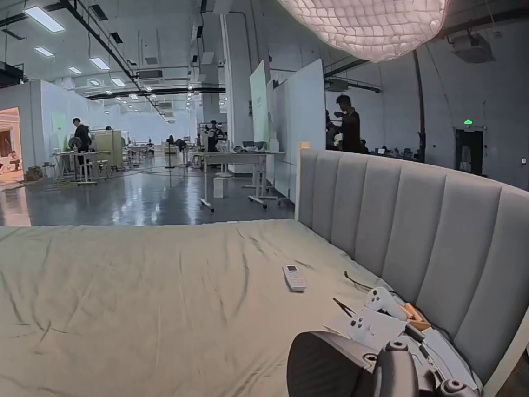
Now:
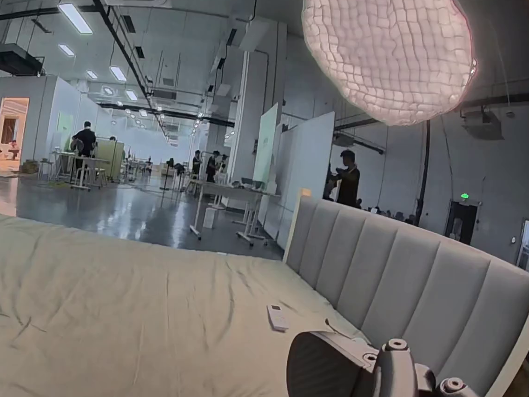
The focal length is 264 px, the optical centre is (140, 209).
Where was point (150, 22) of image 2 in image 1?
[119, 6]
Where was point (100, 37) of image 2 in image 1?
[74, 32]
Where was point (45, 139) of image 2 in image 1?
[42, 143]
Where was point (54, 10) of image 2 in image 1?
[22, 16]
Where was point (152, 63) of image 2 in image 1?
[132, 46]
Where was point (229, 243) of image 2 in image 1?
[242, 209]
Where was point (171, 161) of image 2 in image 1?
[171, 138]
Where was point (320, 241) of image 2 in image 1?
[327, 193]
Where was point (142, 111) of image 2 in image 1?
[132, 95]
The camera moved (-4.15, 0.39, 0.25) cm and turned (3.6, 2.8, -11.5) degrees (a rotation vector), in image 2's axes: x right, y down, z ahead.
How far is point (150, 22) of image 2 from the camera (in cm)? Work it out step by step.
Same point in image 1: (119, 6)
Lens distortion: too large to triangulate
Estimated depth ≈ 647.1 cm
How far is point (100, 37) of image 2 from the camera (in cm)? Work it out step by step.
Same point in image 1: (74, 32)
Lens distortion: too large to triangulate
Estimated depth ≈ 665.7 cm
